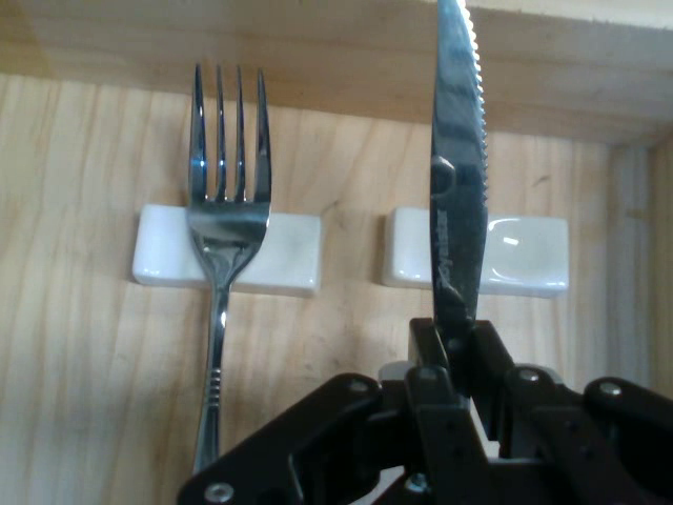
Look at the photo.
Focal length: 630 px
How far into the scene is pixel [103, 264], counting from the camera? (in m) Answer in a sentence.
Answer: Pixel [103, 264] lies at roughly 0.268 metres from the camera.
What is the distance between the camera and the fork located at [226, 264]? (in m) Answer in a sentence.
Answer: The distance between the lens and the fork located at [226, 264] is 0.251 metres.
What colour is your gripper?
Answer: My gripper is black.
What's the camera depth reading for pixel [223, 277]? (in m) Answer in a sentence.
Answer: The distance between the lens and pixel [223, 277] is 0.253 metres.
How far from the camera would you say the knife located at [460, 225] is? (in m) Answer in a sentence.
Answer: From the lens, the knife located at [460, 225] is about 0.169 metres away.
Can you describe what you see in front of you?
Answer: I see a fork leaning on a glossy white rest, on a pale wooden surface with raised wooden sides. My gripper is holding a serrated metal knife in front of a second white rest.
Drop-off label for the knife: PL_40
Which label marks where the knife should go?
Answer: The knife should go to PL_40.
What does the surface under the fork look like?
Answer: It has a pale wood grain with faint streaks running along it.
